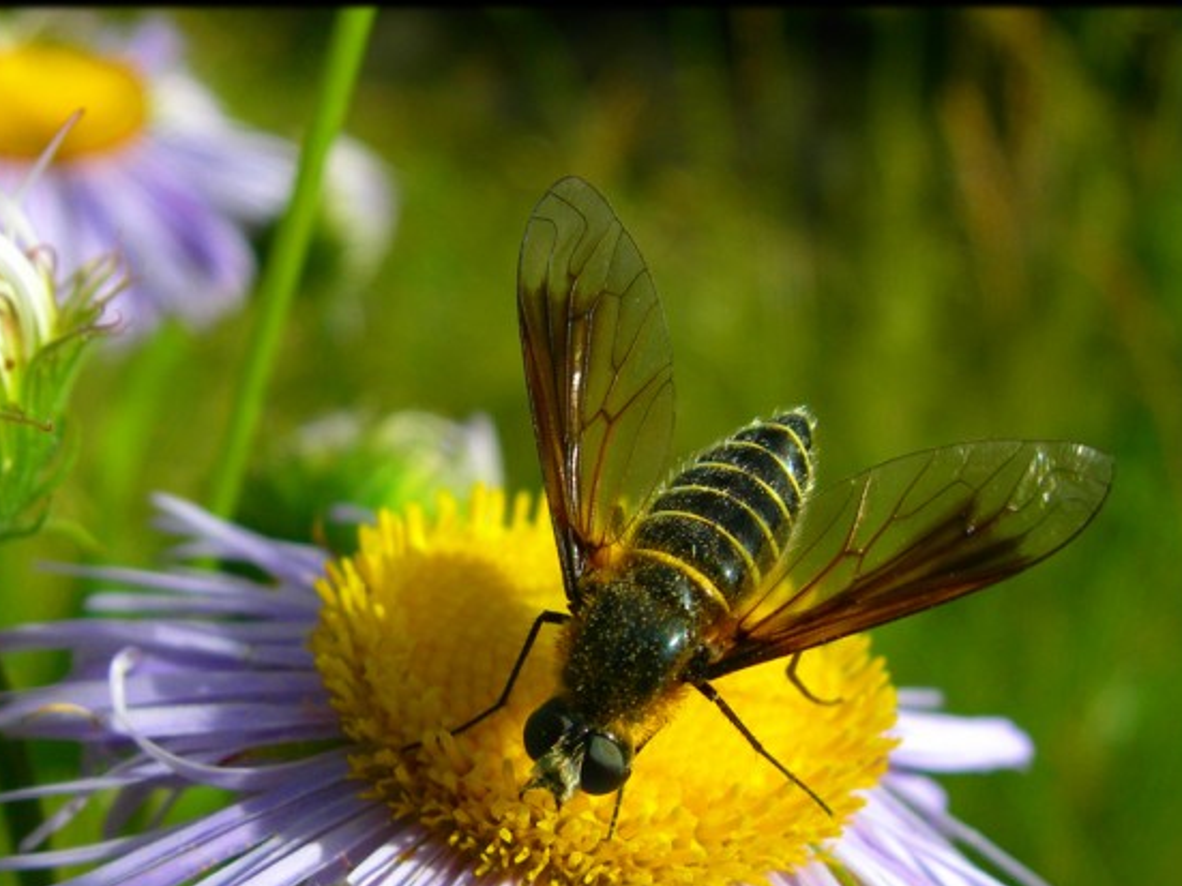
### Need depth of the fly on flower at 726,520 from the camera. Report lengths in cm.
7.6 centimetres.

